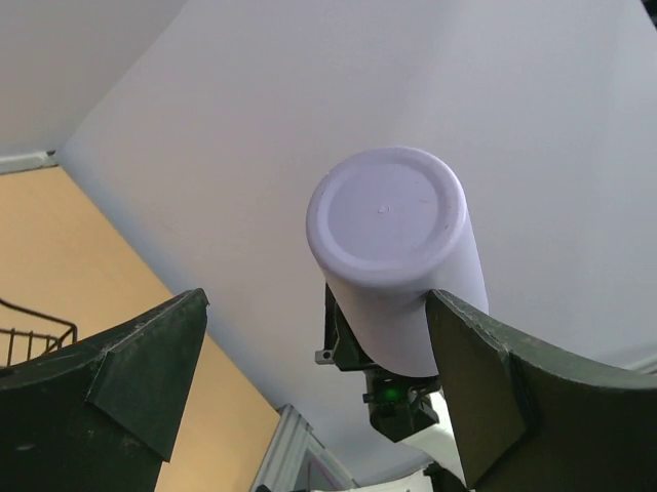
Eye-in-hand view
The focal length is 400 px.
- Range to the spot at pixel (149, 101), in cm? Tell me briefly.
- Roughly 76 cm.
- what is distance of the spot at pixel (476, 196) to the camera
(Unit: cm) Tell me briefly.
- That's 69 cm.
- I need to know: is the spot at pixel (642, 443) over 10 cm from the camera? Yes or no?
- no
